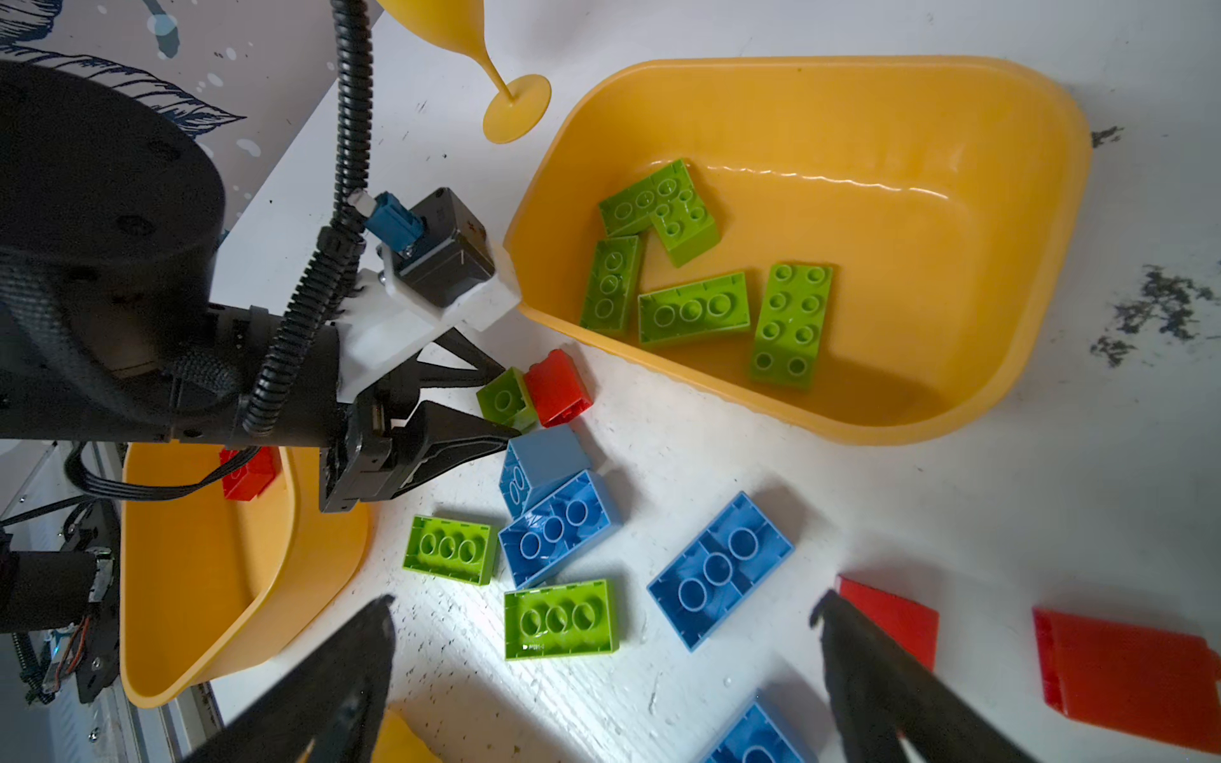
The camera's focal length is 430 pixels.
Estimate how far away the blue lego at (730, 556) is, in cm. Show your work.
Physical size ≈ 6.4 cm
Endpoints: (669, 619), (768, 519)
Size in the image = √((768 − 669)² + (619 − 519)²) = 141 px
Depth = focal length × physical size / size in the image = 430 × 6.4 / 141 = 19.5 cm
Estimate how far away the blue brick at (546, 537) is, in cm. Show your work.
Physical size ≈ 6.8 cm
Endpoints: (508, 565), (608, 493)
Size in the image = √((608 − 508)² + (565 − 493)²) = 123 px
Depth = focal length × physical size / size in the image = 430 × 6.8 / 123 = 23.8 cm
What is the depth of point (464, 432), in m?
0.225
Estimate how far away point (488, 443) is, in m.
0.263
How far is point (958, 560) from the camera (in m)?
0.181
